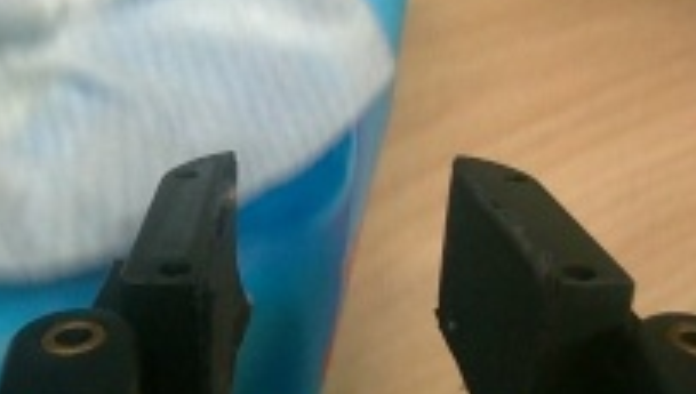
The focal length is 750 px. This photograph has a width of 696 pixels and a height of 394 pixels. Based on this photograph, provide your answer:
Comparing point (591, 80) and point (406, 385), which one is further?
point (591, 80)

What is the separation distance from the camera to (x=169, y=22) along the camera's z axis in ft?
0.461

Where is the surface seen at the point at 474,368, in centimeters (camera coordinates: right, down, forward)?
(1.6, 2.1, 9.5)

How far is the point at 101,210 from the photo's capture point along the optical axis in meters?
0.115

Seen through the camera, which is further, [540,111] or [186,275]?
[540,111]

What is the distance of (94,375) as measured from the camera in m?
0.063

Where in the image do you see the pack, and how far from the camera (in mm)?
[303,334], 123 mm

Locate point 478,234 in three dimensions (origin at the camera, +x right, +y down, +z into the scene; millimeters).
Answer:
(16, 5, 95)

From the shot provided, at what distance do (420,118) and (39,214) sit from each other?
12.8 cm

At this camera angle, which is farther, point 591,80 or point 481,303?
point 591,80

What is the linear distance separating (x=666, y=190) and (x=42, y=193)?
166 millimetres

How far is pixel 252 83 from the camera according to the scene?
0.140m

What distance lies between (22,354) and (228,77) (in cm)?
8.3

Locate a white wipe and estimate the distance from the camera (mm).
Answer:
(63, 42), 135 mm

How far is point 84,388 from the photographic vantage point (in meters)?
0.062

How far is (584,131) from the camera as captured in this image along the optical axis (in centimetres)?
22.3

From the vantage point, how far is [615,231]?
0.667 feet

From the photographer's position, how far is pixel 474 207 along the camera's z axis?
0.314ft

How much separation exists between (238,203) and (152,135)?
2.0 cm
